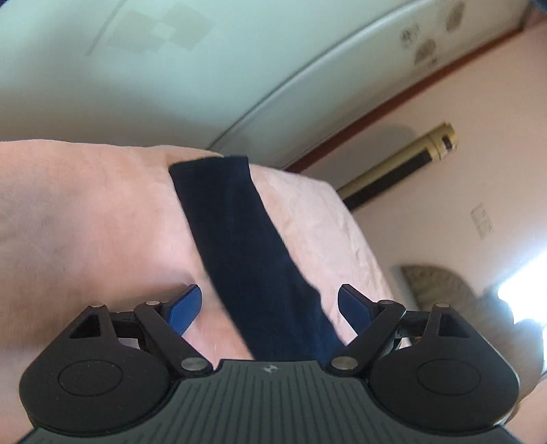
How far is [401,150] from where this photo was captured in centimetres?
98.2

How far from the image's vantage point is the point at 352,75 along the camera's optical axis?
2.396 feet

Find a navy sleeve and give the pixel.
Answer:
[239, 239]

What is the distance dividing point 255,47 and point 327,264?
0.42 meters

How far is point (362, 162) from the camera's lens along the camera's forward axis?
1.25m

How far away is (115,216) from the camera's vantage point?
0.11 m

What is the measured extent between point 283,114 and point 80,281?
0.80 m

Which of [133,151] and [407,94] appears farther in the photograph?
[407,94]

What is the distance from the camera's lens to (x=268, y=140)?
91.6 cm

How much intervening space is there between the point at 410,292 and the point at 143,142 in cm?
137.7

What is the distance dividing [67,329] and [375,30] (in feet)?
2.43

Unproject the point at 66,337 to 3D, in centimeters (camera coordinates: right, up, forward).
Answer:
(-7.0, -3.8, 6.0)

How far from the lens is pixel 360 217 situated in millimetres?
1287

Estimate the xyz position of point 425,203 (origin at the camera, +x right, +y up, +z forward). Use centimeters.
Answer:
(78.9, 11.7, 112.2)

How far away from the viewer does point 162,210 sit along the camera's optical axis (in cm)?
14.0

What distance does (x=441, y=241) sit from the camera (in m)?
1.11

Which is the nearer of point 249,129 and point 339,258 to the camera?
point 339,258

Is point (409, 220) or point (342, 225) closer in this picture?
point (342, 225)
